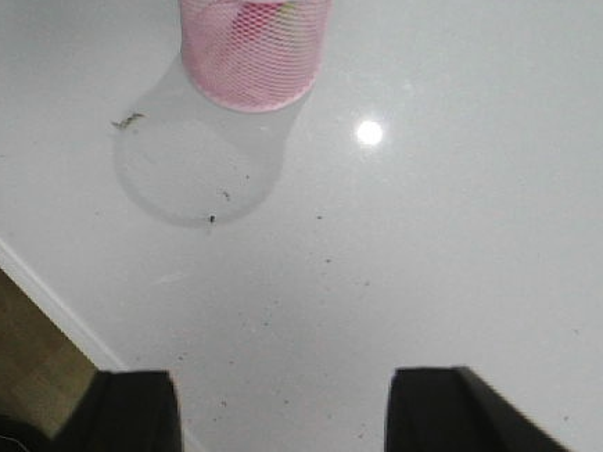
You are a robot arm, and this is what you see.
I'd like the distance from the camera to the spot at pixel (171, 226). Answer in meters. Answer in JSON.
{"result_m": 0.353}
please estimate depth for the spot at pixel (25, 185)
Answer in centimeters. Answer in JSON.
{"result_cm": 35.3}
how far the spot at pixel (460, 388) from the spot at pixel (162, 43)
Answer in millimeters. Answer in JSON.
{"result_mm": 336}
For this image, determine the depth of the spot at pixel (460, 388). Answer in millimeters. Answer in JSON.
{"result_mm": 106}
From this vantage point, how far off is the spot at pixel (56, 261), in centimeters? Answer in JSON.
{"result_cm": 33.9}
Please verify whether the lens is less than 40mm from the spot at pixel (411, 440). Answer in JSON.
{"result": false}
